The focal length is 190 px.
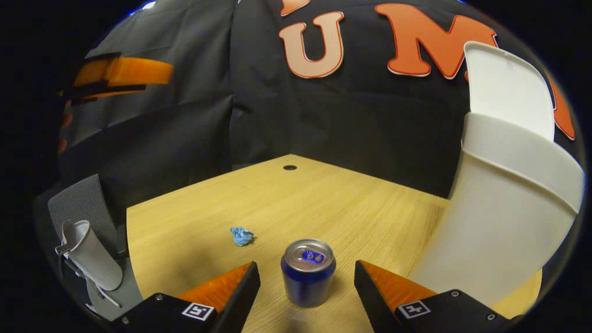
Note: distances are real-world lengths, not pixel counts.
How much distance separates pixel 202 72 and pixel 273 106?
16.06 inches

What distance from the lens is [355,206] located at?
43.4 centimetres

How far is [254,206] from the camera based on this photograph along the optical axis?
0.45 meters

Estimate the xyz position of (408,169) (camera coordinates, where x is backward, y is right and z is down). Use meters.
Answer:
(-0.508, 0.348, 0.002)

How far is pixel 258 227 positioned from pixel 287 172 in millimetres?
312

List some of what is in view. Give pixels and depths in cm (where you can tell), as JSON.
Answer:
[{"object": "paper", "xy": [241, 236], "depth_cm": 32.6}, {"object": "can", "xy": [308, 272], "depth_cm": 15.3}, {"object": "grey ribbed panel", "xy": [82, 211]}, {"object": "bin", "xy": [489, 227]}]

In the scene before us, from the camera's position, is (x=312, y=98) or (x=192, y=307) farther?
(x=312, y=98)

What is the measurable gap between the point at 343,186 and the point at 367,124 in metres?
0.23

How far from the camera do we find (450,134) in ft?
1.17

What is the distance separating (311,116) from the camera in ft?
2.25

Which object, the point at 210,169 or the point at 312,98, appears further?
the point at 210,169

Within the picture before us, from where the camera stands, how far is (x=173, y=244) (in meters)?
0.31

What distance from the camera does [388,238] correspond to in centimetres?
31.3

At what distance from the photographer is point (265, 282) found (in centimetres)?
23.5

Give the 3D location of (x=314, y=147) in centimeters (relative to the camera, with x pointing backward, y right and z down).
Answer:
(-75.6, 7.5, -8.8)

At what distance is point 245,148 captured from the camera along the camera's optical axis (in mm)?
857

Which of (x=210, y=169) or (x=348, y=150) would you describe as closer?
(x=348, y=150)

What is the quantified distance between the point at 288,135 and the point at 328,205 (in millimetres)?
453
